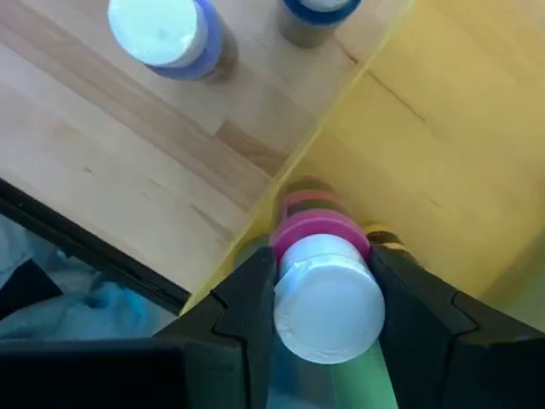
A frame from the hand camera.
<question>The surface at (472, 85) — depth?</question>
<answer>Looks like 8.3 inches.</answer>
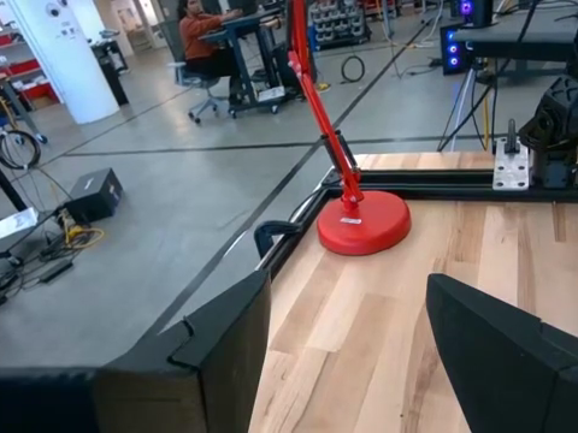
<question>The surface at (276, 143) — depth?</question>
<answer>Looks like 133.8 inches.</answer>
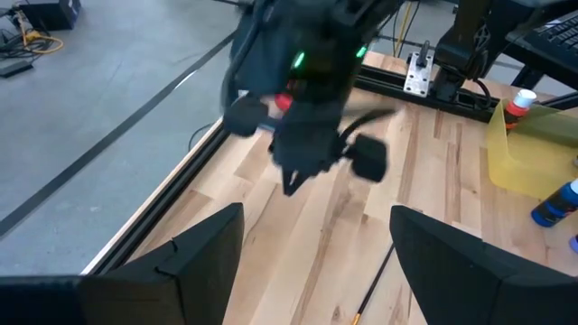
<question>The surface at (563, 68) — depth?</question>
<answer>Looks like 26.5 inches.</answer>
